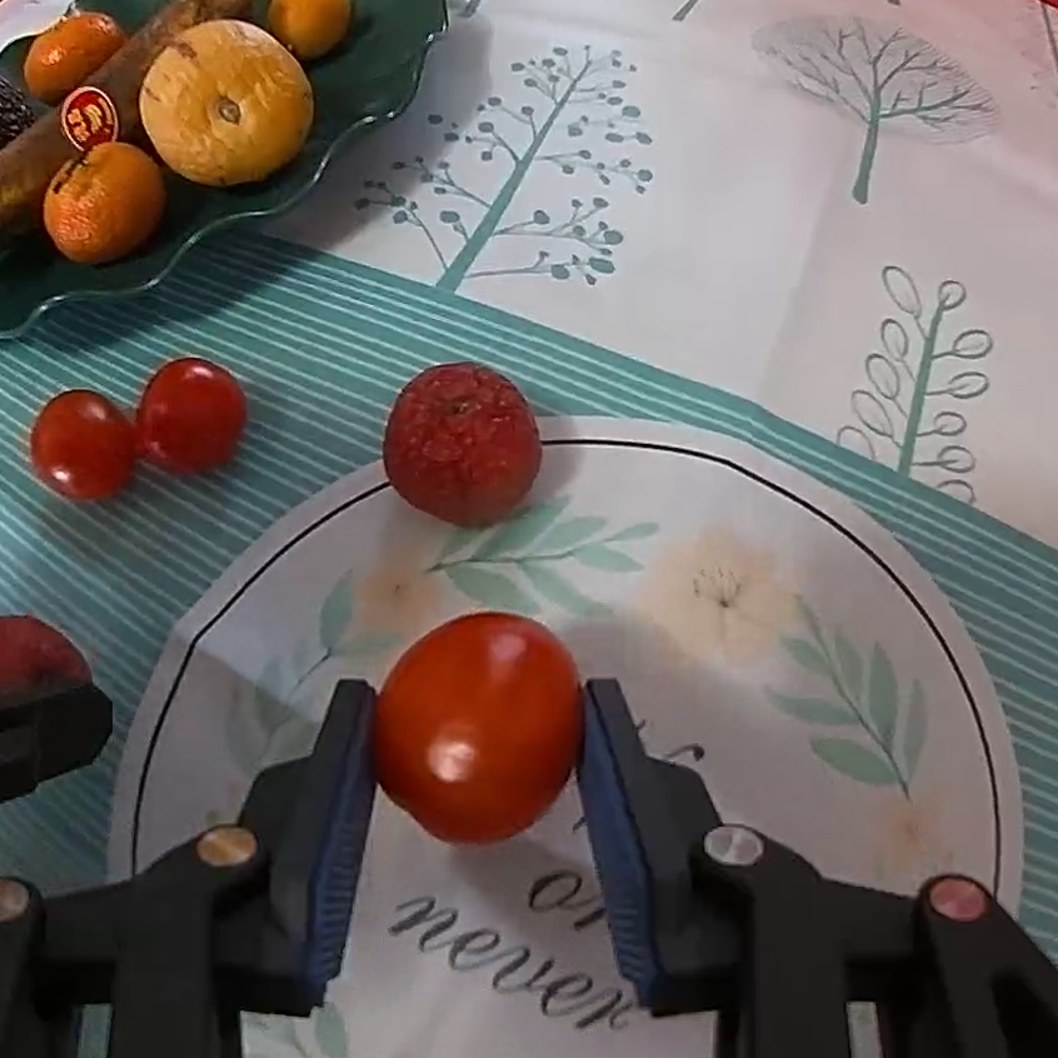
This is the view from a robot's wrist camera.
Would the red tomato at column 483, row 704 make it through a 1cm-wide passage?
Answer:
Nope
Find the true width of the darker red fruit at column 462, row 445.
Answer:
3.3cm
Which is more close to camera, the red tomato at column 483, row 704 or the darker red fruit at column 462, row 445?
Answer:
The red tomato
